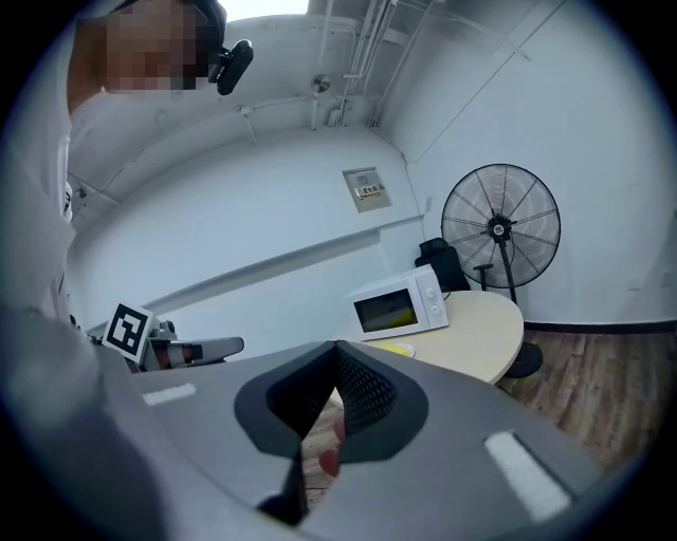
| nearer the camera, pixel (x=239, y=201) or pixel (x=388, y=346) | pixel (x=388, y=346) |
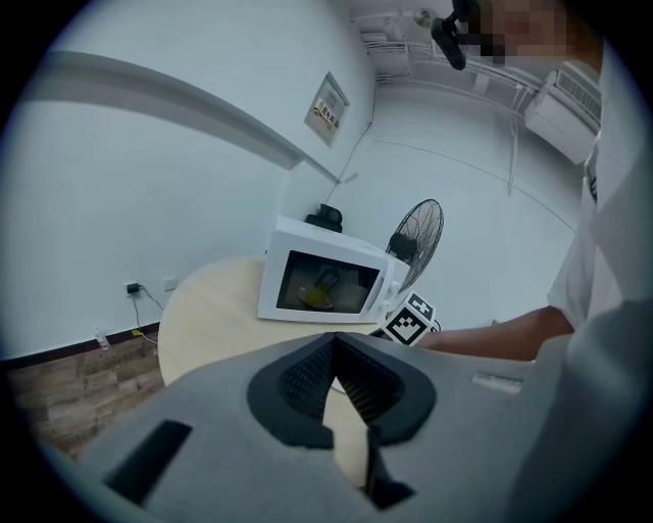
| nearer the camera, pixel (x=347, y=161) or pixel (x=247, y=346) | pixel (x=247, y=346) |
